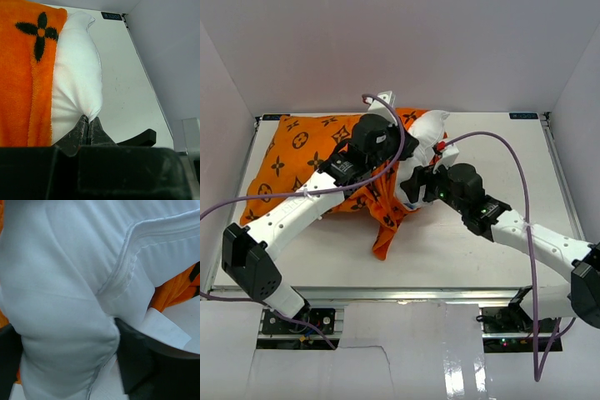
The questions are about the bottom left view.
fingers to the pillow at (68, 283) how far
I estimate 0.059 m.
